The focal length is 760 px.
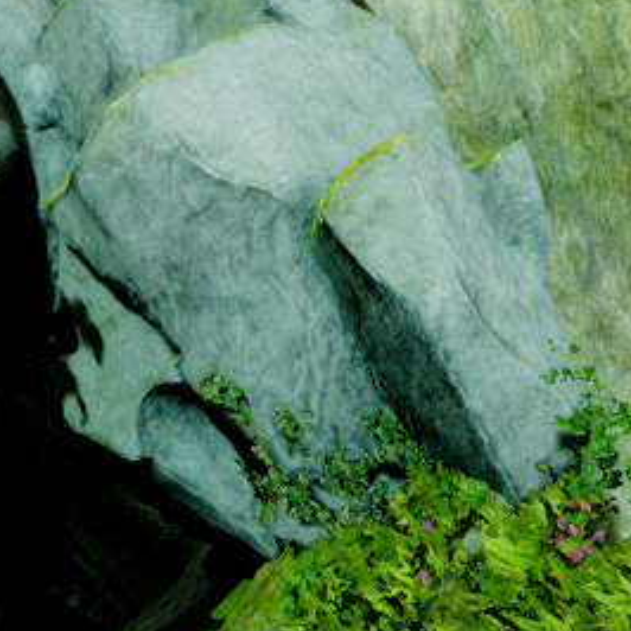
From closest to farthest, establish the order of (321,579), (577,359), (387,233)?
(387,233)
(577,359)
(321,579)

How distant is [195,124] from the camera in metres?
6.11

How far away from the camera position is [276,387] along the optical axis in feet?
22.2

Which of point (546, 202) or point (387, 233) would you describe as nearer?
point (387, 233)

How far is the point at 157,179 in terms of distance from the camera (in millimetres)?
6186

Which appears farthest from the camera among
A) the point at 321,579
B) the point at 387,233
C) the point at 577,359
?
the point at 321,579

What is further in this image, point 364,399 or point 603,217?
point 364,399

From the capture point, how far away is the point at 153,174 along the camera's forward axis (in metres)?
6.18

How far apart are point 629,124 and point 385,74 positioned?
2056 mm

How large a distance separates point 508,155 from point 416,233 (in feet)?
4.15

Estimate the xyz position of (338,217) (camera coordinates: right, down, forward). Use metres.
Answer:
(0.16, -0.71, 5.76)

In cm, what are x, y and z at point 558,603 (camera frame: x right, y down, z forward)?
(132, 158, 404)

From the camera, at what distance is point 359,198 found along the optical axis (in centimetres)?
574

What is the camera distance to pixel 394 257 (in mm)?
5661

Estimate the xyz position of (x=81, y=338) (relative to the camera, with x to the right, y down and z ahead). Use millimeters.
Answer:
(-2467, 266, 7909)

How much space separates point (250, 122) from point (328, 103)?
72 cm

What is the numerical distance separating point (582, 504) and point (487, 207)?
2448 mm

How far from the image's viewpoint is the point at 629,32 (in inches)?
225

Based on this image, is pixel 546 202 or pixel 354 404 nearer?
pixel 546 202

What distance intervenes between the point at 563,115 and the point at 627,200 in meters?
0.85

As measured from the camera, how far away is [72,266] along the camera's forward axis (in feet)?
25.4

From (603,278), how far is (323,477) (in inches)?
118

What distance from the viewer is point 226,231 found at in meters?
6.27
